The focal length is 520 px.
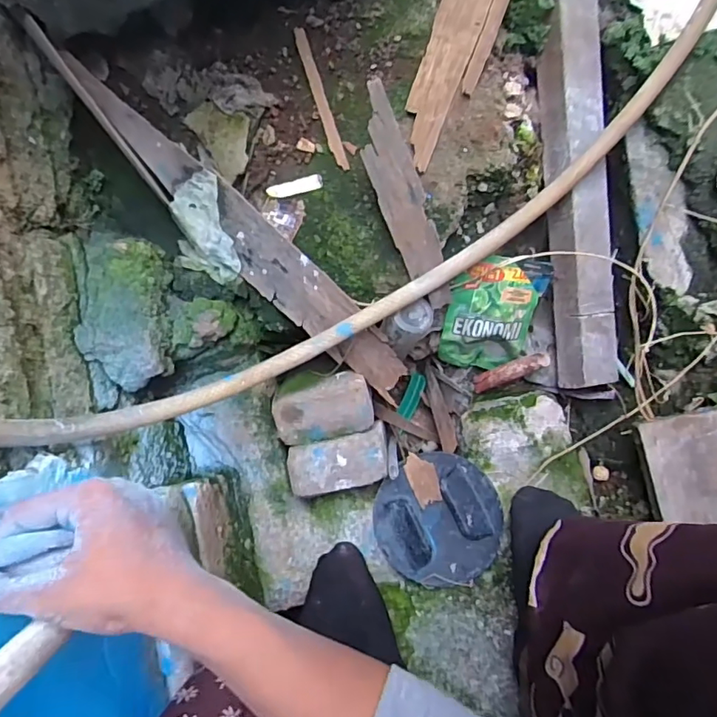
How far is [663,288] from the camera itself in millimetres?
550

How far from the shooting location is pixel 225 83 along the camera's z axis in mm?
551

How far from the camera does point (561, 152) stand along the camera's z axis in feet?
1.802

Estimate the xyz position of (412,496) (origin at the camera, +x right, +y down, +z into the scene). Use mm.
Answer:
(60, 153, 579)

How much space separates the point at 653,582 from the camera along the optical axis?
32.5 centimetres

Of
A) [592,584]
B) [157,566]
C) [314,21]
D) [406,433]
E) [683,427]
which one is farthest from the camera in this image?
[406,433]

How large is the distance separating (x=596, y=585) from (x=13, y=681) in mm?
363

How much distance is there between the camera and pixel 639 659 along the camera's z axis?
0.971 ft

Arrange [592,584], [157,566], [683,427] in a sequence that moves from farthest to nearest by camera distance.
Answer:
[683,427] > [592,584] > [157,566]

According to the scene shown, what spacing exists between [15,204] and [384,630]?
51.5 centimetres

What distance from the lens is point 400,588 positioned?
574 millimetres

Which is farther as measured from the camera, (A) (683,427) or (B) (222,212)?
(B) (222,212)

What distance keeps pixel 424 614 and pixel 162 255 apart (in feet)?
1.529

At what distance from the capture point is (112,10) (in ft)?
1.581

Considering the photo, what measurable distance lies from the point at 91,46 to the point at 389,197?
35.3cm

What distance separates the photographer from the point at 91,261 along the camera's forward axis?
51.0cm

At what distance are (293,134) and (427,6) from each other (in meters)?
0.185

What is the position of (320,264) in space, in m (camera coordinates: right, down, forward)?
(-0.041, -0.103, 0.567)

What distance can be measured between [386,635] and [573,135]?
1.782 feet

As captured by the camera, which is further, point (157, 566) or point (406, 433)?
point (406, 433)

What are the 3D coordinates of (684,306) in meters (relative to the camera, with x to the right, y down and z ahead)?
(0.339, -0.054, 0.536)

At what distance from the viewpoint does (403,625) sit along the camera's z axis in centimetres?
55.3
